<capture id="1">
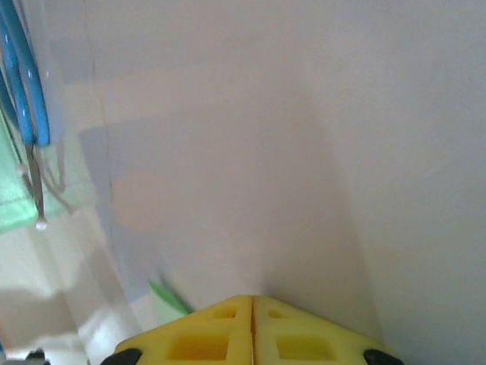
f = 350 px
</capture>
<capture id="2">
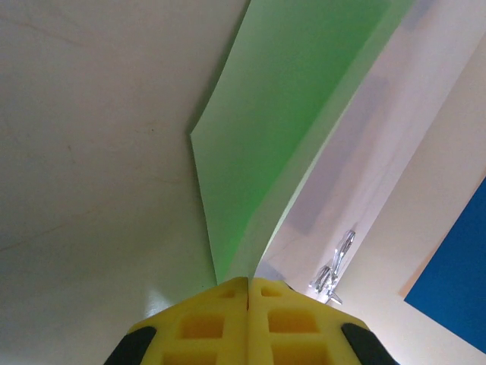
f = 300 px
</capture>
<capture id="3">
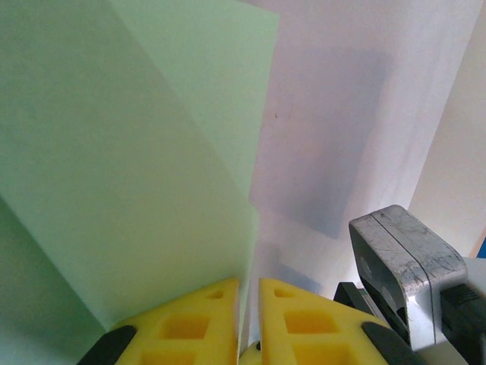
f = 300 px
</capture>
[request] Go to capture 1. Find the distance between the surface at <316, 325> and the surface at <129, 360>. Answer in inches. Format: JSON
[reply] {"result_in": 1.5}
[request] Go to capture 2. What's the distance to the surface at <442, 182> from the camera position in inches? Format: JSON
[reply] {"result_in": 23.5}
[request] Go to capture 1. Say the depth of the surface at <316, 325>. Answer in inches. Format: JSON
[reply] {"result_in": 2.9}
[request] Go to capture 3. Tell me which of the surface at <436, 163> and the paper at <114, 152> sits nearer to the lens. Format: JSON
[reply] {"result": "paper at <114, 152>"}
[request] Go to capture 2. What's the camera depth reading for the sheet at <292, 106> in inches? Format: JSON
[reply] {"result_in": 3.5}
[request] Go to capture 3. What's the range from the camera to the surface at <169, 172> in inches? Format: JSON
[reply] {"result_in": 2.9}
